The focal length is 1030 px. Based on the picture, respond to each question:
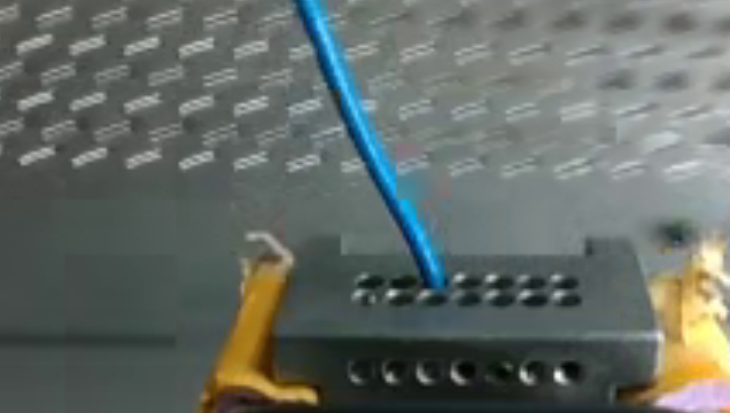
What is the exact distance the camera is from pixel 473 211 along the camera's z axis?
376mm

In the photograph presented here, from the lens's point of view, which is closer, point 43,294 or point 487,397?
point 487,397

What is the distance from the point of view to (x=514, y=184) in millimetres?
372

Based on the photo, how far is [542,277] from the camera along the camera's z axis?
0.124 metres

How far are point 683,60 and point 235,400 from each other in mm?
277

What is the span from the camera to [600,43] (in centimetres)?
36.0

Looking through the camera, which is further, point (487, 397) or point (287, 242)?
point (287, 242)

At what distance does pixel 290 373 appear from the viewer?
0.122 metres

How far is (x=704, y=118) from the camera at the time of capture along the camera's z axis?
1.177 ft

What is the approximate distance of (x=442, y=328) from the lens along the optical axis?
11.7cm

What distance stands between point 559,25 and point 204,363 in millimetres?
183

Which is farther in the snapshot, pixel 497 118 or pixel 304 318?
pixel 497 118

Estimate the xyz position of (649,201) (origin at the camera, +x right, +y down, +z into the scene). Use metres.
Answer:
(0.103, -0.002, 0.366)

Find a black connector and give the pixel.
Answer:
(456, 314)

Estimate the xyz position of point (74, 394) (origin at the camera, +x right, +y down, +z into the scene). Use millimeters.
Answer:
(-112, 73, 410)

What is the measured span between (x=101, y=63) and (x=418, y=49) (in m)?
0.115

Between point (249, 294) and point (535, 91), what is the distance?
0.818 ft

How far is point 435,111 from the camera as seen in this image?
1.220 ft
